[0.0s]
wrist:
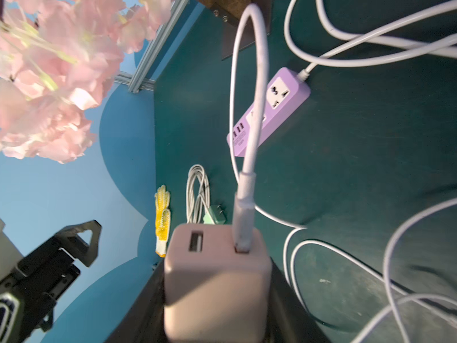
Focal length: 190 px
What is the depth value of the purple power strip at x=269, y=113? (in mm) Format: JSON {"value_mm": 303}
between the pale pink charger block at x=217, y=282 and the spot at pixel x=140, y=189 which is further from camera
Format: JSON {"value": "spot at pixel x=140, y=189"}
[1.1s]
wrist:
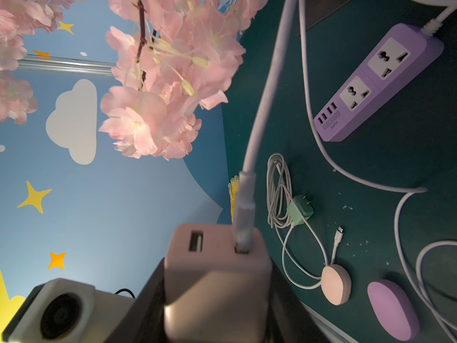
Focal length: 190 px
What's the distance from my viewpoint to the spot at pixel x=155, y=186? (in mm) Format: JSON {"value_mm": 764}
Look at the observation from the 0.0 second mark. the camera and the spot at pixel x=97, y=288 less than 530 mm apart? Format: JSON {"value": false}
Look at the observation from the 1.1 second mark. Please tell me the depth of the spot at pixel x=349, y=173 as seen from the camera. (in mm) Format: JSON {"value_mm": 334}
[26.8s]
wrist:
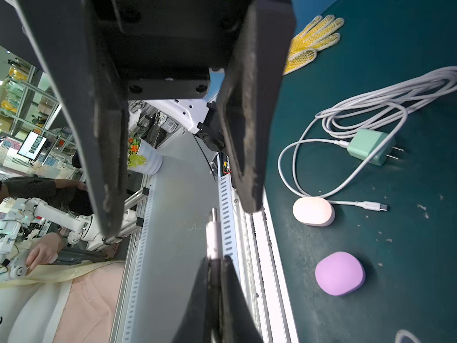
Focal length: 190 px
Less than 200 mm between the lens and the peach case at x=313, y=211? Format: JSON {"value": false}
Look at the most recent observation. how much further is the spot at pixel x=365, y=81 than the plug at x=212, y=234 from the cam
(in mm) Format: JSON {"value_mm": 284}
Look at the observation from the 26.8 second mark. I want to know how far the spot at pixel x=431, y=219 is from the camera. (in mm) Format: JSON {"value_mm": 258}
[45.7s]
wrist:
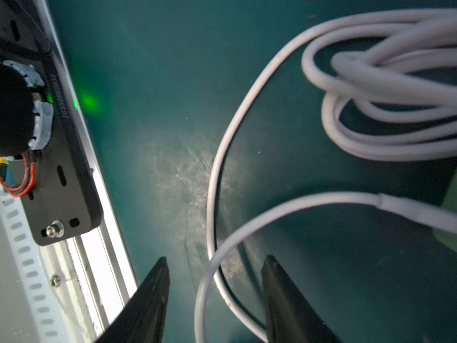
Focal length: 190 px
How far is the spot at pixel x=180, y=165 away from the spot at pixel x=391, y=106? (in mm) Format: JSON {"value_mm": 116}
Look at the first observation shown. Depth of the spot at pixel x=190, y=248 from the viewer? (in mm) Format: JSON {"value_mm": 76}
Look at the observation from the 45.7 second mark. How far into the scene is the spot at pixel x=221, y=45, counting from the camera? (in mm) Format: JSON {"value_mm": 110}
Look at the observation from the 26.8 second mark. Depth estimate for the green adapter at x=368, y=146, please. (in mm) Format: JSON {"value_mm": 306}
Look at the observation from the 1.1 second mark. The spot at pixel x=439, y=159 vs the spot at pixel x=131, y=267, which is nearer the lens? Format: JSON {"value": "spot at pixel x=439, y=159"}
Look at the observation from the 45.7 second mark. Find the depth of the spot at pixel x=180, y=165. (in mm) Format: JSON {"value_mm": 125}
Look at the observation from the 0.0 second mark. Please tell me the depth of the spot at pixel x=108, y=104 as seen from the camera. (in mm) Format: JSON {"value_mm": 703}
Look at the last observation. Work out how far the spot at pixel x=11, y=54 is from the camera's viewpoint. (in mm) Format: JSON {"value_mm": 122}
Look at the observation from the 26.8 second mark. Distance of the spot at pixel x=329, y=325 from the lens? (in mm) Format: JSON {"value_mm": 280}
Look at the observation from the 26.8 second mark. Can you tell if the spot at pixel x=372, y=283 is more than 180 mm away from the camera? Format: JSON {"value": true}
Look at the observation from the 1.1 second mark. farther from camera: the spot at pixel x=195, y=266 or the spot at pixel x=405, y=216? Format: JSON {"value": "spot at pixel x=405, y=216"}
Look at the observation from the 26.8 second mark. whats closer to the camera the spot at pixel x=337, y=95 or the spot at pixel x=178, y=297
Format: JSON {"value": "spot at pixel x=337, y=95"}
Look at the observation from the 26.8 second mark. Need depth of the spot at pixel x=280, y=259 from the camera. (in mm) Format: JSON {"value_mm": 350}
